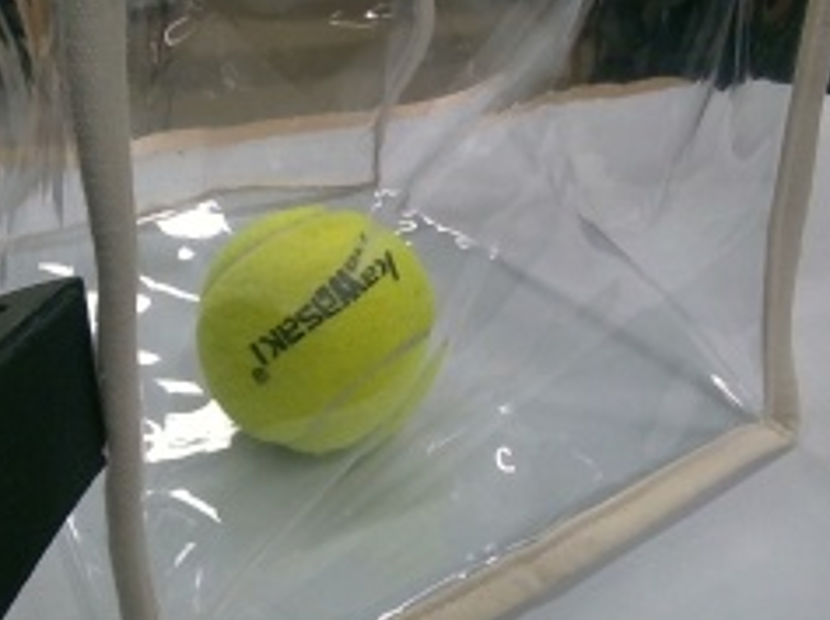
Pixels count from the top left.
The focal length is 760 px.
- I'm about to grab the ball at (x=320, y=331). How wide is it, in metres?
- About 0.060 meters.
- What's the depth of the ball at (x=320, y=331) in this frame, in metres?
- Somewhere near 0.187 meters.
- Please estimate how far the bag at (x=632, y=222) lies from the ball at (x=320, y=331). Report lengths in metres.
- I get 0.257 meters.
